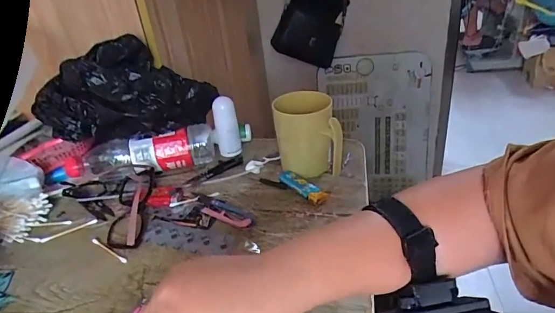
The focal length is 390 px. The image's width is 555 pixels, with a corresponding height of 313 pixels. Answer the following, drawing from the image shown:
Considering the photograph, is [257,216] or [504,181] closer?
[504,181]

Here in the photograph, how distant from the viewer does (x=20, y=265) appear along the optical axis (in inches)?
18.68

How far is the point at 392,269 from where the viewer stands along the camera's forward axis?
267mm

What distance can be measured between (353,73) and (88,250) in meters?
1.138

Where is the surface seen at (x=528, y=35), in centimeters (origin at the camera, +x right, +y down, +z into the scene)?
(155.8, -75.1, 242.9)

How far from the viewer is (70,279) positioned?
44.3cm

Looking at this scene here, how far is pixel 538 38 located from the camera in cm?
232.2

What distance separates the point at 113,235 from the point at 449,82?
1.648 meters

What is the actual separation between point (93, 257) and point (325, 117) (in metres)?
0.341

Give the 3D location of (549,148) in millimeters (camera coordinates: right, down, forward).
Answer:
(184, -6, 265)

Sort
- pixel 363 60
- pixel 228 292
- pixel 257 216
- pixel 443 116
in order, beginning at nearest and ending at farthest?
1. pixel 228 292
2. pixel 257 216
3. pixel 363 60
4. pixel 443 116

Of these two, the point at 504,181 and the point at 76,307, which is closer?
the point at 504,181

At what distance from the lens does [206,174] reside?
0.604 m

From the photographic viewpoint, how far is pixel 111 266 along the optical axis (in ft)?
1.495

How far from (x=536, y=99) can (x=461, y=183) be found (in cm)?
264.9

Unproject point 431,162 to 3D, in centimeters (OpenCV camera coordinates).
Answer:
(67.7, 2.5, 171.5)

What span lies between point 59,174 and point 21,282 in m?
0.206

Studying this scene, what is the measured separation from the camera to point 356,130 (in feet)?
4.928

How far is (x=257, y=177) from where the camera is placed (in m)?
0.583

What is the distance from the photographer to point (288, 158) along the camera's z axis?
56.1 cm

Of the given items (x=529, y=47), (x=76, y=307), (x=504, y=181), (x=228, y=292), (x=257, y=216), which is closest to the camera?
(x=228, y=292)

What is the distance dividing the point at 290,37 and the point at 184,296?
1.272 m

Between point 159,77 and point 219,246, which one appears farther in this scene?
point 159,77
